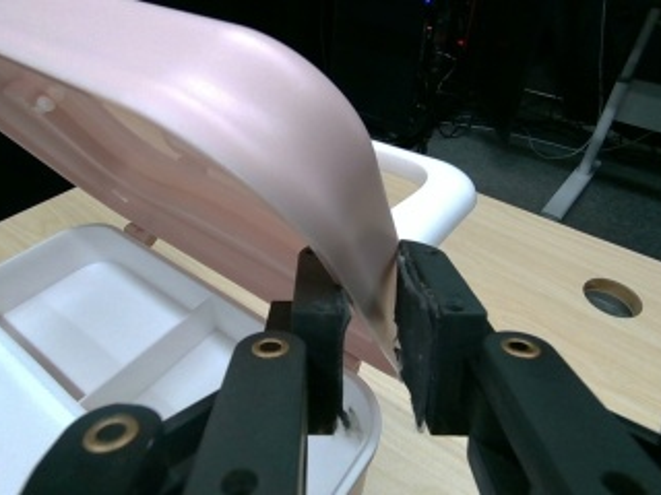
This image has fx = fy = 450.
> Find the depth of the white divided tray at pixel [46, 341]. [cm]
24.0
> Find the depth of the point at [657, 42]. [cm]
151.0
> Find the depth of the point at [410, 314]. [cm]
8.4
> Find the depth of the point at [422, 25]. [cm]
160.1
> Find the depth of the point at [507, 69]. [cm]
183.1
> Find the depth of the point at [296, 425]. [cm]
5.2
